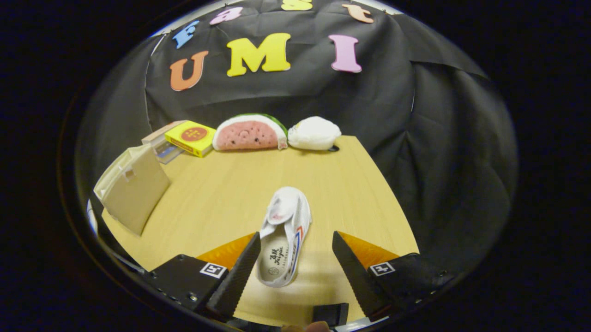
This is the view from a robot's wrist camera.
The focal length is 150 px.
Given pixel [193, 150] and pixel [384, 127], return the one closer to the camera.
pixel [193, 150]

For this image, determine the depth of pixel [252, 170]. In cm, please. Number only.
44.7

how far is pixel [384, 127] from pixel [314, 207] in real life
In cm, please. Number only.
74.3

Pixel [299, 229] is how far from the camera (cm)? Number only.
22.5

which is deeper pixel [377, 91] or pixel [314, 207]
pixel [377, 91]

